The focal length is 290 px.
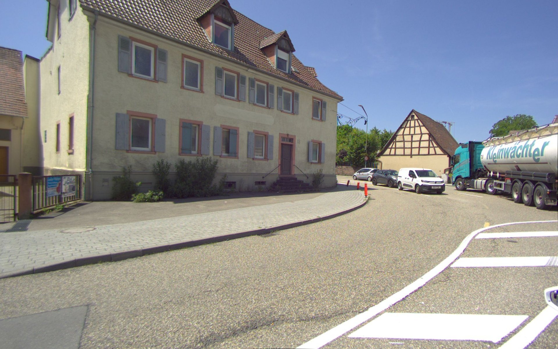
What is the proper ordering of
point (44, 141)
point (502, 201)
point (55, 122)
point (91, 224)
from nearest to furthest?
point (91, 224)
point (502, 201)
point (55, 122)
point (44, 141)

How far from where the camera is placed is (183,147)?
1424 centimetres

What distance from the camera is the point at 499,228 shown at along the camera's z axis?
7981 millimetres

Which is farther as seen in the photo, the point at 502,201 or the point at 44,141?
the point at 44,141

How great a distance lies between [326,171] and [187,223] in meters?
16.9

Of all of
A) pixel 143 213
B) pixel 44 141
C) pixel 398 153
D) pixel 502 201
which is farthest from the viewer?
pixel 398 153

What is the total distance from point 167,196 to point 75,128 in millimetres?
4772

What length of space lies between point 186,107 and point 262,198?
5.88m

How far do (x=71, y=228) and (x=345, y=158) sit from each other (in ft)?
131

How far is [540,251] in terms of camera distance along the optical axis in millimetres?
5726

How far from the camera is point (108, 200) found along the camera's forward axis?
11221mm

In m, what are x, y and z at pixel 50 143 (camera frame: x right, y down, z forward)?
(-14.38, -2.00, 17.80)

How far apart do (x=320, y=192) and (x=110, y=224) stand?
1165 centimetres

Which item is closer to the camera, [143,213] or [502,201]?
[143,213]

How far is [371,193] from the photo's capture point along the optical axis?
18718mm

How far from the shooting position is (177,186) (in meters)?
12.9

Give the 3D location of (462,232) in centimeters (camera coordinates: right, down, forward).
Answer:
(474, 140, 749)

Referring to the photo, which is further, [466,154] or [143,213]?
[466,154]

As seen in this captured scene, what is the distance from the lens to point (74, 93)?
12688 mm

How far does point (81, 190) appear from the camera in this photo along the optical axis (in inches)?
451

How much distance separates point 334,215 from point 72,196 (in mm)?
9787

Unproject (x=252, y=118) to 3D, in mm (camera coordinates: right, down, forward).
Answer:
(-1711, -3385, 17374)

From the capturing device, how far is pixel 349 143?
42.2 meters
